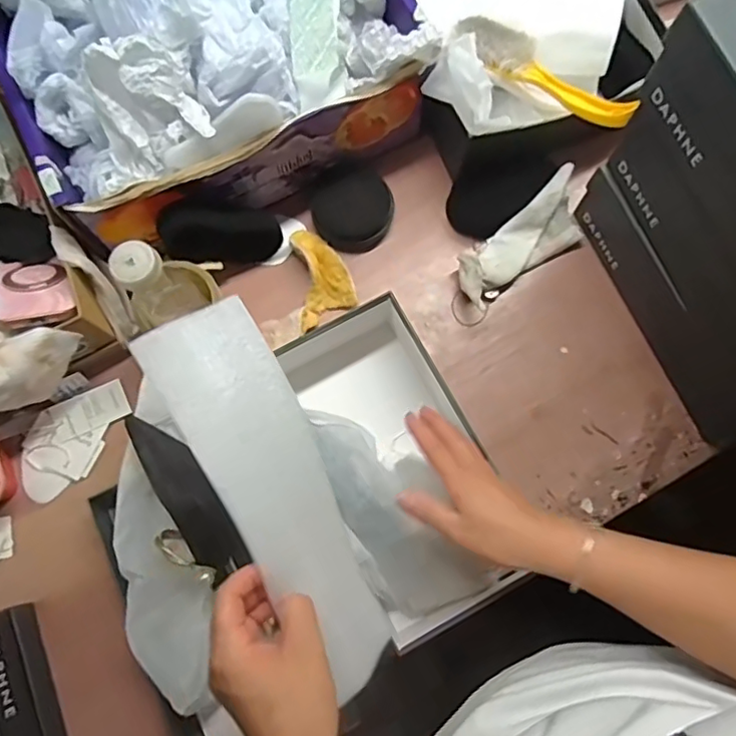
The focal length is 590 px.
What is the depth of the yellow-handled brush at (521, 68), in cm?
62.3
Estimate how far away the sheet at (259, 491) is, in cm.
42.9
